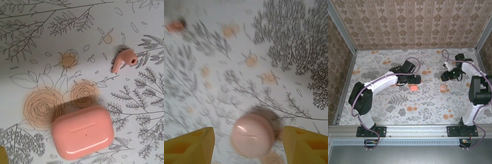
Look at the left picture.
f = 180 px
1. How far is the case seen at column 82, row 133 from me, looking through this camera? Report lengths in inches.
It's 7 in away.
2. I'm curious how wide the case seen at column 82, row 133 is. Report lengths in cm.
It measures about 6 cm.
